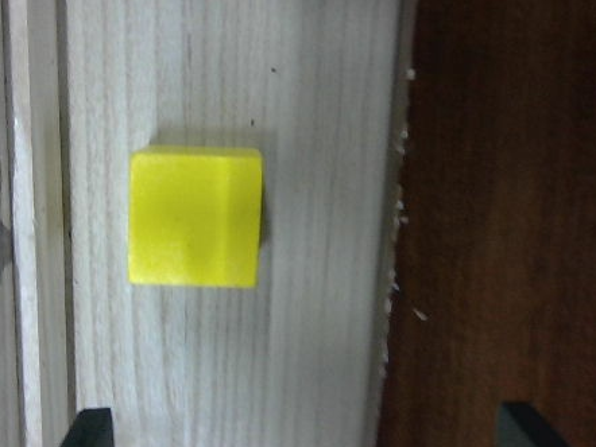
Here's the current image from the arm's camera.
the block depth value ... 22.9 centimetres
point column 20, row 252 depth value ... 23.1 centimetres
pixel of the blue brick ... not found
